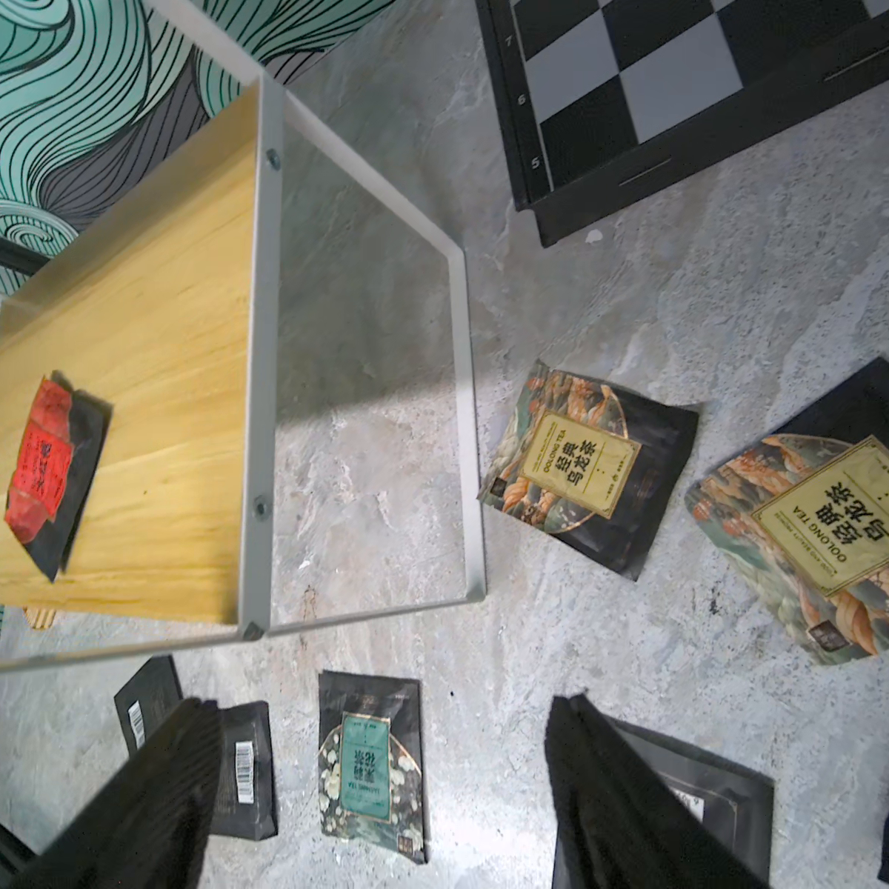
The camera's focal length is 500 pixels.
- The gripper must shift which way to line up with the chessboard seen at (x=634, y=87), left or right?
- right
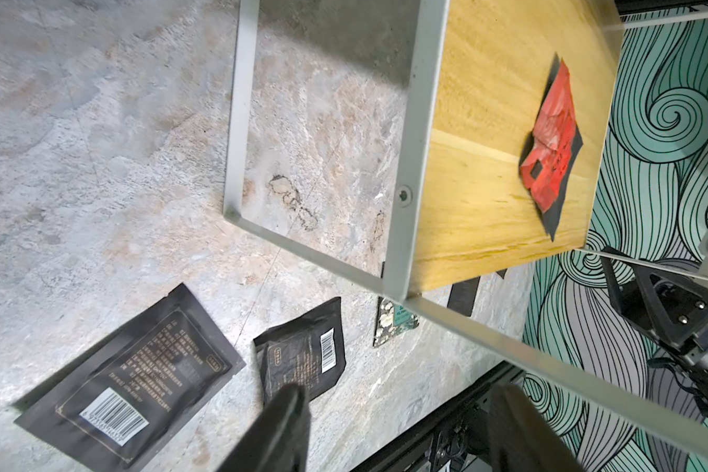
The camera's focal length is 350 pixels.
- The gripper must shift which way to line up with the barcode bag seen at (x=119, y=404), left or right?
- left
